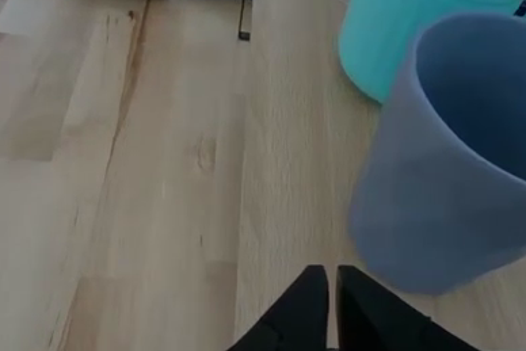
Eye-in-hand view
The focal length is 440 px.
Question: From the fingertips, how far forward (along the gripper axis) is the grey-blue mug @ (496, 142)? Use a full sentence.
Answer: In the pointing direction, the distance still to close between the jaws and the grey-blue mug @ (496, 142) is 0.096 meters.

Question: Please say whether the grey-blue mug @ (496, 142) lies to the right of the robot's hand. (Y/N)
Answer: Y.

